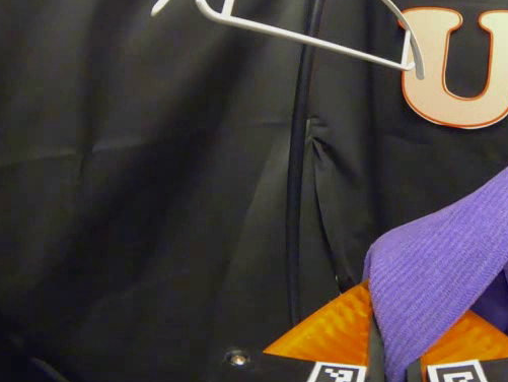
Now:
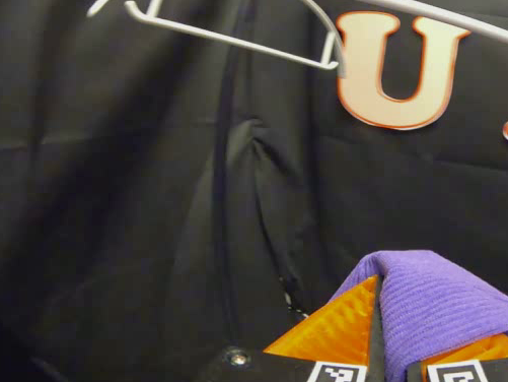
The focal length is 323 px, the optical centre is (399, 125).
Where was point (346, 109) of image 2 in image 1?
[410, 108]
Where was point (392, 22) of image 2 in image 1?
[456, 19]
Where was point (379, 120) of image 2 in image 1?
[446, 119]
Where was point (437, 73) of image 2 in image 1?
[505, 70]
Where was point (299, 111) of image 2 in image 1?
[360, 110]
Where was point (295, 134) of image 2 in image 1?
[356, 134]
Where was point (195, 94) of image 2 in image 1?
[253, 95]
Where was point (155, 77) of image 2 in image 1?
[211, 78]
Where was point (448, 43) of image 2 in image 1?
out of view
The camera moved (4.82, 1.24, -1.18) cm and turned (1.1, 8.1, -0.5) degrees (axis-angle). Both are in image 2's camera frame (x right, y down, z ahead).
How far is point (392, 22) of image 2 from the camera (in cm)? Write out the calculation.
Same point in image 1: (456, 19)
Lens distortion: too large to triangulate
Depth ≈ 73.8 cm
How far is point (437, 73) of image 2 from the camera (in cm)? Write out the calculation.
Same point in image 1: (505, 70)
Lens distortion: too large to triangulate
Depth ≈ 71.9 cm
